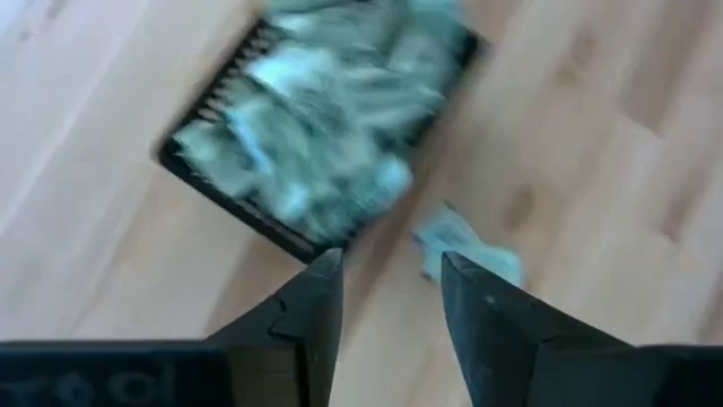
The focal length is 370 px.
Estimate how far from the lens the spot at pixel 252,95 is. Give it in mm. 186 millimeters
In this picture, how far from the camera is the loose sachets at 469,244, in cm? 24.7 centimeters
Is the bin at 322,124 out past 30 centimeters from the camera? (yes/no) no
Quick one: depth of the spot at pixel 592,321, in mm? 252 millimeters
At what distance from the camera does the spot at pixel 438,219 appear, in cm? 24.6 centimeters
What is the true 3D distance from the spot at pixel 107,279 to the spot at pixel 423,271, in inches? 7.9 inches
